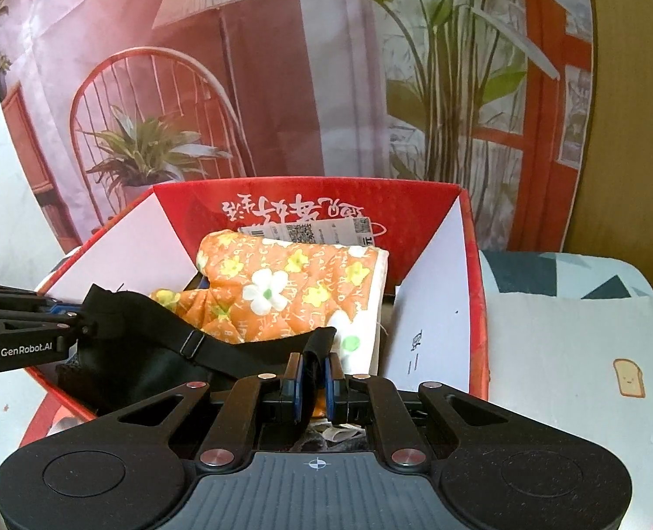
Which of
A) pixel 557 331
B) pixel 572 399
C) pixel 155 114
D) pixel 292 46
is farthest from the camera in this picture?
pixel 155 114

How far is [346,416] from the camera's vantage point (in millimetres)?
89

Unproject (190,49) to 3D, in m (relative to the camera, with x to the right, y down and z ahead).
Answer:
(-0.186, -0.311, 0.360)

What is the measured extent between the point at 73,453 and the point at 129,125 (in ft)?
1.869

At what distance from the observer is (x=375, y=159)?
0.425m

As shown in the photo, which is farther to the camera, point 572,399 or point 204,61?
point 204,61

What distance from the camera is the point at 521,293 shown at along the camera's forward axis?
29.5 centimetres

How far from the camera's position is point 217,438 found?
5.9cm

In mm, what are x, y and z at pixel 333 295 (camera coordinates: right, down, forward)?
(5, 20, 211)

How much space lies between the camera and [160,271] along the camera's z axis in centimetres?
30.4

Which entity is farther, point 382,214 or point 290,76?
point 290,76

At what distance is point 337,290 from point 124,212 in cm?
22.2

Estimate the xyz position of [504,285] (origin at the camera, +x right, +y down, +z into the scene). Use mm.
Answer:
(191, 19, 312)

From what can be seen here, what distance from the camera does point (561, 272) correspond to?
0.317 metres

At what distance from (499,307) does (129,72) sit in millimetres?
606

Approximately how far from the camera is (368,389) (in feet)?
0.289

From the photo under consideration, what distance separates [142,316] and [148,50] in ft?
1.387

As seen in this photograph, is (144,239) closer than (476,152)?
Yes

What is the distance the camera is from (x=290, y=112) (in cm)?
40.6

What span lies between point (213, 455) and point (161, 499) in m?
0.016

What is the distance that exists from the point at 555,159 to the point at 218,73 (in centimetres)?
47.2

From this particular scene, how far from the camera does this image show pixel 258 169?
46.8cm

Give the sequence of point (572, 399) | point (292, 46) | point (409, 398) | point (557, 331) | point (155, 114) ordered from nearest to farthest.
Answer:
1. point (409, 398)
2. point (572, 399)
3. point (557, 331)
4. point (292, 46)
5. point (155, 114)
